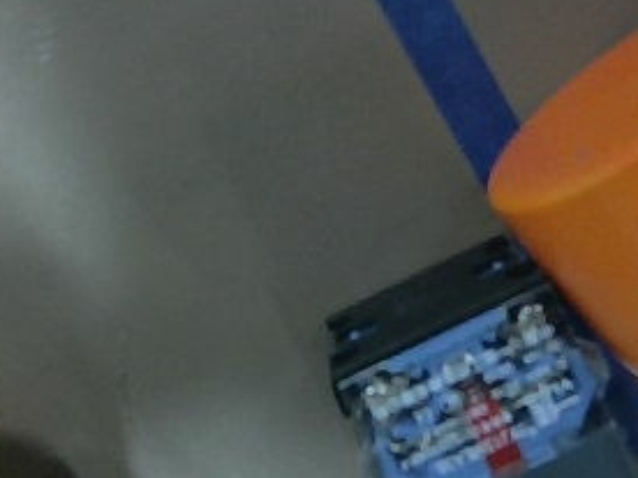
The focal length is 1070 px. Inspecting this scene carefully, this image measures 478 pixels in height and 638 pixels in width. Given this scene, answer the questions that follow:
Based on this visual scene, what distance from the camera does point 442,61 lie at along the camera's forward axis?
167 millimetres

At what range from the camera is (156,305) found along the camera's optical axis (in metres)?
0.173

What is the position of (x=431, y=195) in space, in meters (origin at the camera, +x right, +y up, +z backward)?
(0.018, 0.007, -0.172)

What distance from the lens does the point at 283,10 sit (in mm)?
163

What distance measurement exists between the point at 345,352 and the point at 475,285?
2.1cm

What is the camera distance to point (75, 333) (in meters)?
0.173

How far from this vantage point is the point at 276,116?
0.167m

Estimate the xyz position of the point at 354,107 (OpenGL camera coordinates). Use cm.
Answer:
(0.6, 2.1, -16.8)

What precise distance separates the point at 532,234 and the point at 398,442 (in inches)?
1.39

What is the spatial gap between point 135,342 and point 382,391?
0.045 meters

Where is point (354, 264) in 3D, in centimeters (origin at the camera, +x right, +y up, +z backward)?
(0.6, -0.4, -17.4)

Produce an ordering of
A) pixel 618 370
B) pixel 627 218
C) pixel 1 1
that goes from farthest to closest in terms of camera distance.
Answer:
pixel 618 370 > pixel 1 1 > pixel 627 218

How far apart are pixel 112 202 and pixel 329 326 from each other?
1.56 inches

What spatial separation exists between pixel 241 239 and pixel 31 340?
0.123 ft

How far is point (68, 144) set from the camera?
0.165 m

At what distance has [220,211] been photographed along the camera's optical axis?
0.170 metres

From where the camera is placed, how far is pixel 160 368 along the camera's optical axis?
0.575ft

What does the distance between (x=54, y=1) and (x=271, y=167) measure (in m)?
0.041

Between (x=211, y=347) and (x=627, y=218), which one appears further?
(x=211, y=347)

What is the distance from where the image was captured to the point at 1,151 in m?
0.165

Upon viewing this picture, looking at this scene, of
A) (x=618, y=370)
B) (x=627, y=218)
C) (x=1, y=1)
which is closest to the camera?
(x=627, y=218)

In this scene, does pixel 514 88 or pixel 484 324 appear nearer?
pixel 484 324
